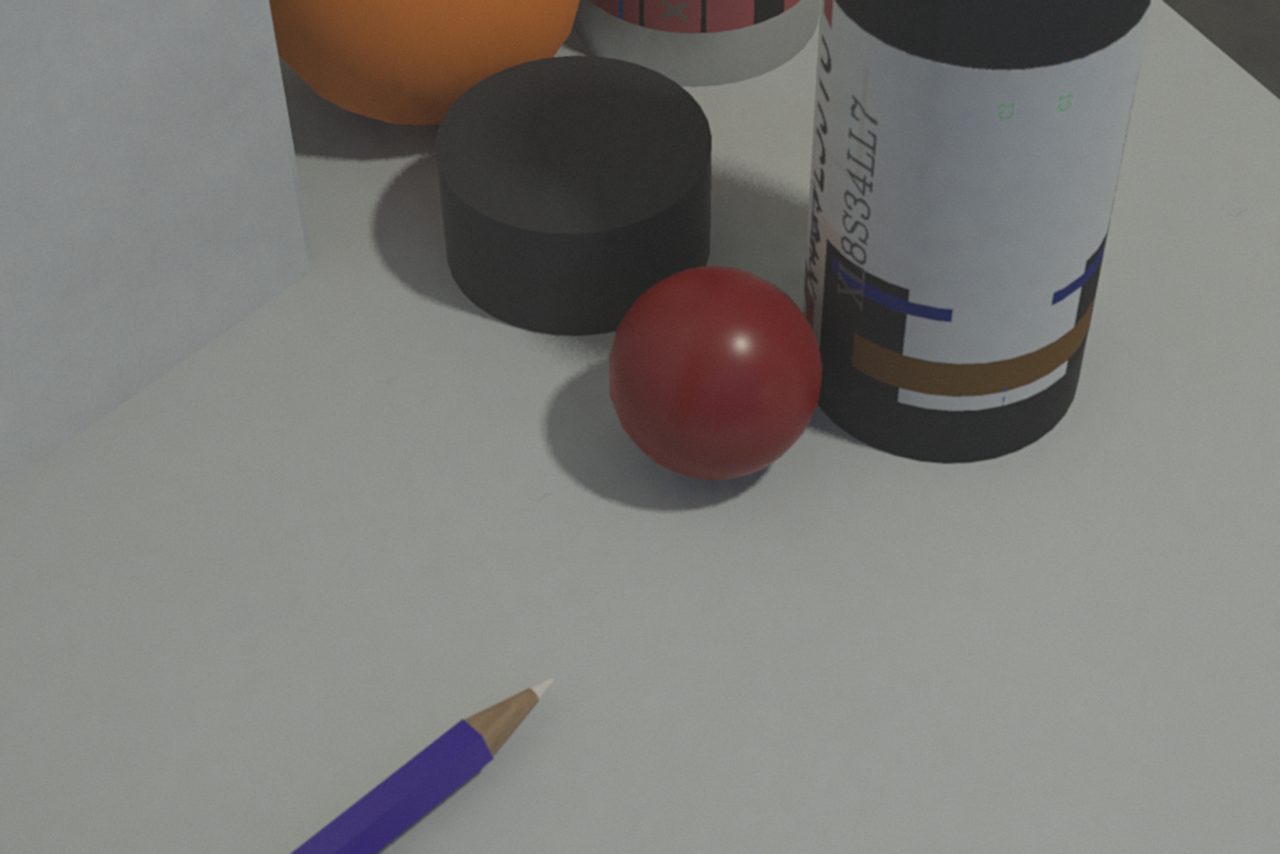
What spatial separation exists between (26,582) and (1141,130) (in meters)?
0.26

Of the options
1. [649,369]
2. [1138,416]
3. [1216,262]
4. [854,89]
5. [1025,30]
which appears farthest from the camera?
[1216,262]

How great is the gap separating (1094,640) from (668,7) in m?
0.18

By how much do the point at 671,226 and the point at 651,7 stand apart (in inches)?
2.93

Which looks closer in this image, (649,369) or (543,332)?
(649,369)

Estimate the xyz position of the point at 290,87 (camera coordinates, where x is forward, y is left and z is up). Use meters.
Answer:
(0.495, 0.080, 0.078)

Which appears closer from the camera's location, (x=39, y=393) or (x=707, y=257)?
(x=39, y=393)

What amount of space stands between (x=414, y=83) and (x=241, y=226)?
0.05 metres

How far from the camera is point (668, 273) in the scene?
436 millimetres

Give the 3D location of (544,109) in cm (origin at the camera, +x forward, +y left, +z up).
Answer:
(44.4, 2.0, 6.5)

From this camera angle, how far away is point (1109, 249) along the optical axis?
17.89 inches

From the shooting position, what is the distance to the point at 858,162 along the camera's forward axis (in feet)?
1.22

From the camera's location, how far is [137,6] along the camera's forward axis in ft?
1.24

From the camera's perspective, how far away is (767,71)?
0.50m

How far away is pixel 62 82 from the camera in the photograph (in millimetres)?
374

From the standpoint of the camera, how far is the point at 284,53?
463mm

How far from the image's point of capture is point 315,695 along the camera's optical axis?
1.244ft
